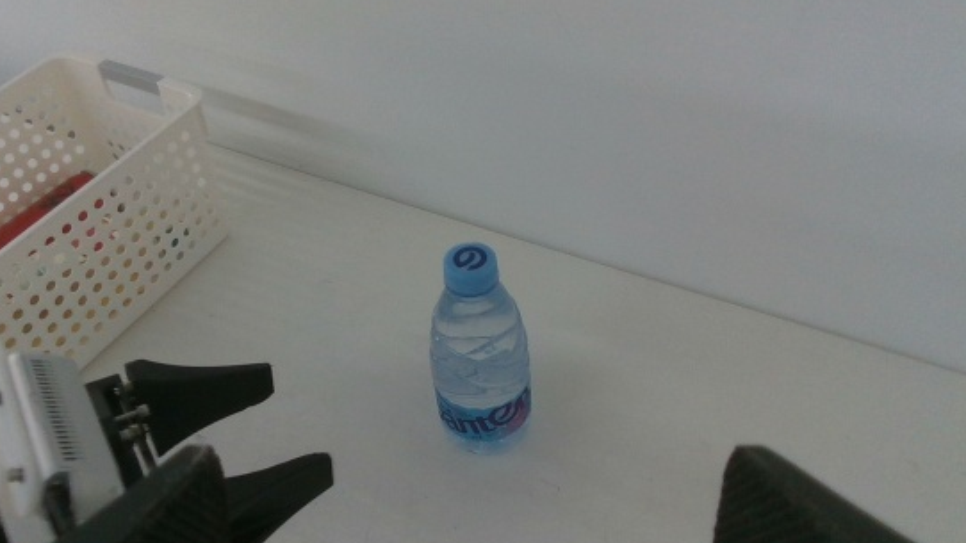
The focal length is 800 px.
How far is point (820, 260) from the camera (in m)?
0.583
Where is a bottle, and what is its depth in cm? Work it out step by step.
Location: (482, 360)
Edge pixels: (432, 350), (526, 344)
Size in the image = sqrt((526 - 432)^2 + (350 - 344)^2) = 94 px
Actual size: about 5.9 cm
Depth = focal length * actual size / size in the image = 800 * 5.9 / 94 = 50.2 cm
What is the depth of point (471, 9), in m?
0.585
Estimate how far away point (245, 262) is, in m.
0.717
